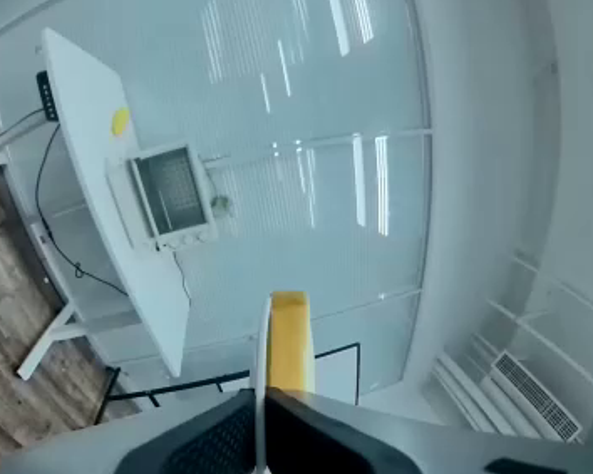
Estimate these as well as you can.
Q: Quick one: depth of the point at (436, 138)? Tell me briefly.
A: Estimated at 1.54 m.
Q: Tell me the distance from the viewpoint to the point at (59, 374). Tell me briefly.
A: Somewhere near 0.87 m.
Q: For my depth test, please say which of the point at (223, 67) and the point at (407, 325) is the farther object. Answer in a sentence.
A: The point at (407, 325) is the more distant one.
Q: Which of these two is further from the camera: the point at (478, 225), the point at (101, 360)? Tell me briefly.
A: The point at (478, 225), I'd say.
